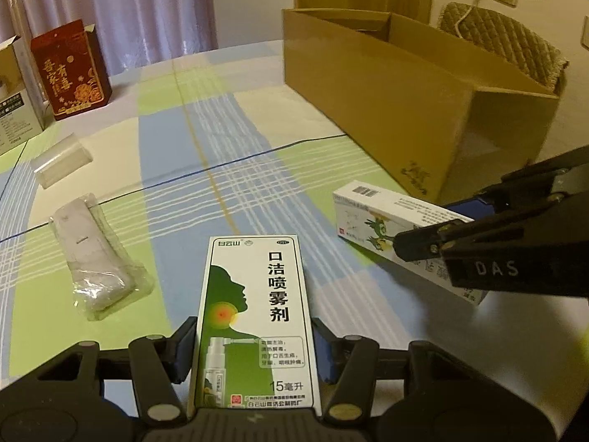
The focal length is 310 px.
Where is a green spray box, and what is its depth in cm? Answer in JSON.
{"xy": [255, 359], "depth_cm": 12.3}
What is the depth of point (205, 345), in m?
0.129
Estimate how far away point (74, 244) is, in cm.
23.0
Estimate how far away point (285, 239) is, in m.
0.178
